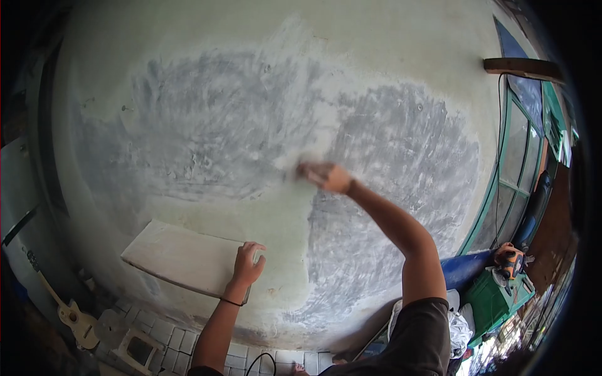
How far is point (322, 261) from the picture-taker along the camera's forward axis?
66.0 centimetres

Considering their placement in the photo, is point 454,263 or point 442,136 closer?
point 442,136

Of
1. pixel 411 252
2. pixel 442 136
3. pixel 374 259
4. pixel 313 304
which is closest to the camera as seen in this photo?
pixel 411 252

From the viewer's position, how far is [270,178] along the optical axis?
21.34 inches

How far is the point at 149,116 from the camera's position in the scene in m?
0.47

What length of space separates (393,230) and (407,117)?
12.63 inches

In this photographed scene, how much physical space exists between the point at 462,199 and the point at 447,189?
0.13m

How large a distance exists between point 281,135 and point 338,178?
0.18 metres

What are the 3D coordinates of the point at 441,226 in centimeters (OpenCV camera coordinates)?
(59.5, 14.4, 57.5)

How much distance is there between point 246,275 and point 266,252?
8.47 inches

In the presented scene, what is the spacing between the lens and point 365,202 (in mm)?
412

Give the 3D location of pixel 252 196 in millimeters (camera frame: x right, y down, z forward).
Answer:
(-112, 21, 569)

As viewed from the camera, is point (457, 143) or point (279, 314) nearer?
point (457, 143)

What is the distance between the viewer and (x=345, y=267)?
2.210 ft

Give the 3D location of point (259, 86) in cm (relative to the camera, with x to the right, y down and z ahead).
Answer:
(-7.8, -26.4, 43.7)

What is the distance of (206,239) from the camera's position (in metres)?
0.64

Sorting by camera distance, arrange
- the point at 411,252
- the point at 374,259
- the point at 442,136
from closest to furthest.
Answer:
the point at 411,252 → the point at 442,136 → the point at 374,259

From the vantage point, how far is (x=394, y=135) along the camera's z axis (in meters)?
0.46

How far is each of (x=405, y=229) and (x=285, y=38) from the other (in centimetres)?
52.0

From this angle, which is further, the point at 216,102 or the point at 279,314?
the point at 279,314

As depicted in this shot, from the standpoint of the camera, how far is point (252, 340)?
101.1 cm

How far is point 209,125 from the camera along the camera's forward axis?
1.593ft

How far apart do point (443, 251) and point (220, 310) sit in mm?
899
